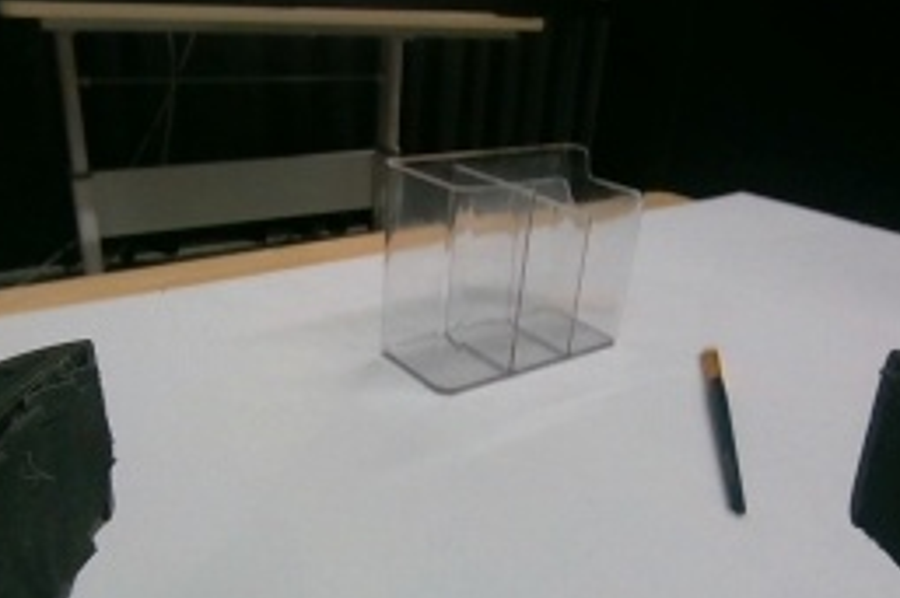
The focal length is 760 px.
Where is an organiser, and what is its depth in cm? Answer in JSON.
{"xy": [509, 232], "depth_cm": 35.0}
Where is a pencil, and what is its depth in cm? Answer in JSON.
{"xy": [712, 361], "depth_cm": 41.2}
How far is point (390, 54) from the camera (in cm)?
181.1
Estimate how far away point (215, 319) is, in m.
0.436
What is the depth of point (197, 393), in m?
0.357
